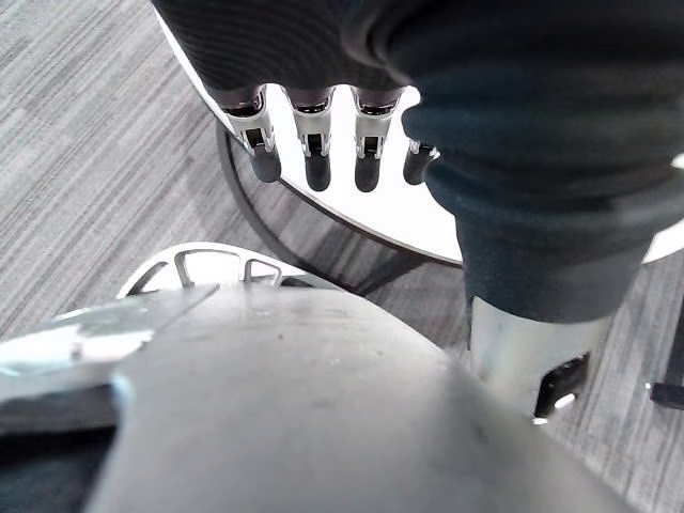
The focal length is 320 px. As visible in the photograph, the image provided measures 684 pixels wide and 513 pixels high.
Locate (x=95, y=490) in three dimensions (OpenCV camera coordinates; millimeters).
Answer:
(-65, 57, 81)

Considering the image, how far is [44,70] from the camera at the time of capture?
640mm

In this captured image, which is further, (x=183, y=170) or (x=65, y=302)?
(x=183, y=170)

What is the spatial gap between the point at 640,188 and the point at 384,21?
0.050 meters

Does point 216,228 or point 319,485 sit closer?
point 319,485

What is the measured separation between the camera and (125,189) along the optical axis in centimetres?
59.9

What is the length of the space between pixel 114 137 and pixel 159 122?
8.6cm

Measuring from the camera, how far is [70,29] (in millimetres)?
677

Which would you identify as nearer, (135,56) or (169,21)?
(169,21)

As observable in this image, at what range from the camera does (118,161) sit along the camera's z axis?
611mm

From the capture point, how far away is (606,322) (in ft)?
0.233

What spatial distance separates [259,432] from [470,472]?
61 millimetres

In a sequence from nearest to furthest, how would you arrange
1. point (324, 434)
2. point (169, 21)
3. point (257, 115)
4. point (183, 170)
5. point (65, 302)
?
point (169, 21) → point (324, 434) → point (257, 115) → point (65, 302) → point (183, 170)

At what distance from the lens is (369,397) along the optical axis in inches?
4.48

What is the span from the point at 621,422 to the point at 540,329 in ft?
2.560

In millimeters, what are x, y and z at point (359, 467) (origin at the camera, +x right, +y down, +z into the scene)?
(2, 53, 86)

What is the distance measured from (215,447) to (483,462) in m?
0.078

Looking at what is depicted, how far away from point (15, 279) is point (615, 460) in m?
1.106

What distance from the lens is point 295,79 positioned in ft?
0.285

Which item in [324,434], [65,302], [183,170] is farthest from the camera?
[183,170]

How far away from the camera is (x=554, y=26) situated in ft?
0.135

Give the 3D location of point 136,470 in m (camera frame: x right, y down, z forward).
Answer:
(-0.057, 0.054, 0.085)

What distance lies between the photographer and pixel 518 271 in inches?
2.64
